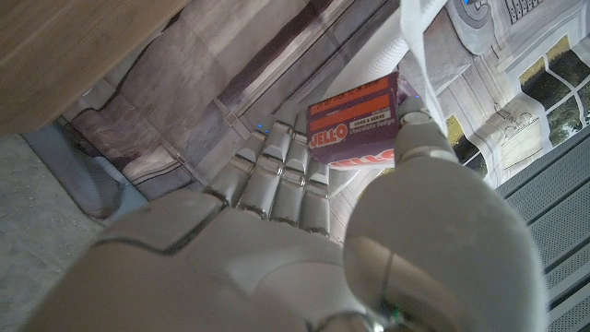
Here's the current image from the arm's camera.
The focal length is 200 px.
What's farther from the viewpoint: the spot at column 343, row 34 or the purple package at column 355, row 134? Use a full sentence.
Depth comparison of the spot at column 343, row 34 and the purple package at column 355, row 134: the farther is the spot at column 343, row 34.
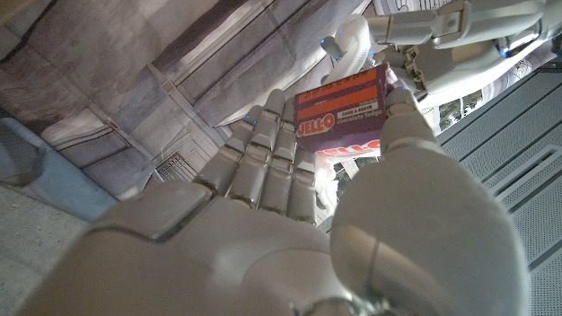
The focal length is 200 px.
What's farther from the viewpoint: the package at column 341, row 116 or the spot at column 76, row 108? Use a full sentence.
Depth comparison of the package at column 341, row 116 and the spot at column 76, row 108: the farther is the spot at column 76, row 108.
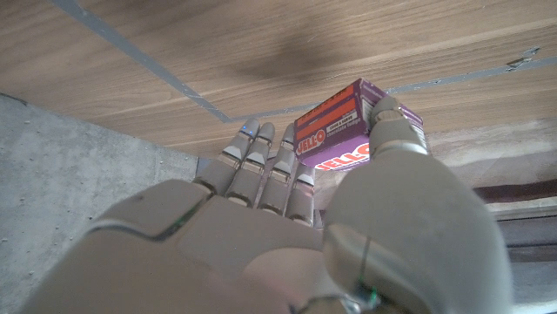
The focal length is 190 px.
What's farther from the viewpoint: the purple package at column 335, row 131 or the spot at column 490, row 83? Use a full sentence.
Depth comparison of the purple package at column 335, row 131 and the spot at column 490, row 83: the farther is the spot at column 490, row 83.
